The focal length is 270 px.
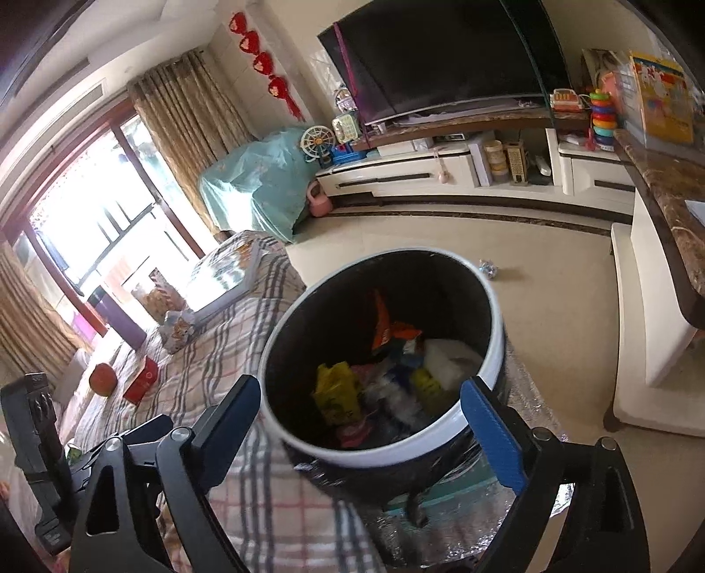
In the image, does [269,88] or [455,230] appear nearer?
[455,230]

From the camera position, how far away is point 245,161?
6.104 feet

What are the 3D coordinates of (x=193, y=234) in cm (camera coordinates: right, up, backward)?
(-167.7, 69.2, -233.1)

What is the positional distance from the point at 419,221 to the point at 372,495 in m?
1.349

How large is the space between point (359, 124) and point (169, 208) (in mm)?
1972

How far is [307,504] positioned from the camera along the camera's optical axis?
15.1cm

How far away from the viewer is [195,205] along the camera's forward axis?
211.1 cm

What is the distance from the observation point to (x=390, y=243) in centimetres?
131.3

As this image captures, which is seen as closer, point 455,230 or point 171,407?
point 171,407

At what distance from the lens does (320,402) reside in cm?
25.2

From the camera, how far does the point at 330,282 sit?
0.939ft

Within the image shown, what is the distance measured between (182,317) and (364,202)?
5.105ft

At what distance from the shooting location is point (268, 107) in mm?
1944

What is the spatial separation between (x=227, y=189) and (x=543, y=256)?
2097 mm

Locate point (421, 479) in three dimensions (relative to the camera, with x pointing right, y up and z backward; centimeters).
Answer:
(3.8, -10.5, -13.4)

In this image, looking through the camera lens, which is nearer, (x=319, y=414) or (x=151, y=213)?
(x=319, y=414)

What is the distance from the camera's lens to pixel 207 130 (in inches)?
77.21

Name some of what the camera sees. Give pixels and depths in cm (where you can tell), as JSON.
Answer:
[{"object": "marble counter", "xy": [670, 198]}, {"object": "crumpled scrap", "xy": [488, 268]}, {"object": "TV stand", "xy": [441, 172], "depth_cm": 116.4}, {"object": "yellow wrapper", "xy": [337, 392], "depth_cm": 24.7}]
